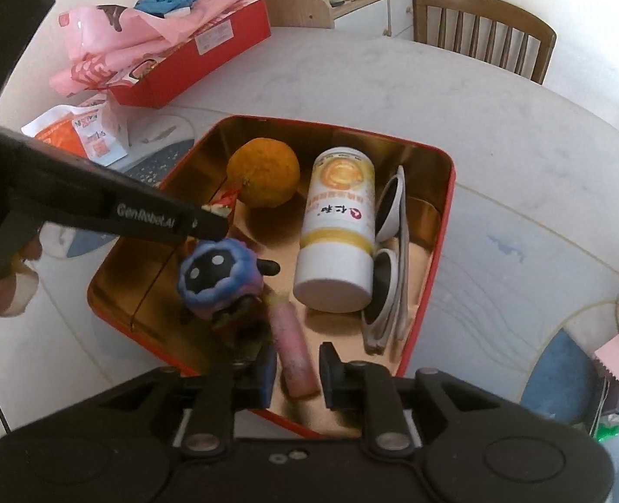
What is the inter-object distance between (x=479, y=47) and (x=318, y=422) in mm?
1114

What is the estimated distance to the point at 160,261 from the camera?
231 millimetres

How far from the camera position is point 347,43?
0.45m

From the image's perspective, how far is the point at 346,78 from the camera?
376mm

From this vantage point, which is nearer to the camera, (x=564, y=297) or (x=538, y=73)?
(x=564, y=297)

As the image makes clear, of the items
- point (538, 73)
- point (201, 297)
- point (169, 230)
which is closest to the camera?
point (169, 230)

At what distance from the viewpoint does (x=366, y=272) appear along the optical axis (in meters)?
0.17

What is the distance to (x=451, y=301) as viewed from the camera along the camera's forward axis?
200 mm

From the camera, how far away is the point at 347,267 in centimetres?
16.7

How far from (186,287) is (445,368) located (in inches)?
6.31

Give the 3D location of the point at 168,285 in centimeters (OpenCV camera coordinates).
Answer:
(-10.6, 2.5, 22.8)

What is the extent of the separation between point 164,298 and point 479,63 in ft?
1.70

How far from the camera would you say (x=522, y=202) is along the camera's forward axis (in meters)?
0.24

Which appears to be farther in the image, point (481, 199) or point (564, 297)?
point (481, 199)

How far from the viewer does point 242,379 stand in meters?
0.09

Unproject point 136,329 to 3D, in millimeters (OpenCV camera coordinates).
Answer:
(-125, 55, 205)

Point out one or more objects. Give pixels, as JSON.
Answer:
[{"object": "pink stick", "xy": [294, 351]}]

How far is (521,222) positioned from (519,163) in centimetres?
8.0
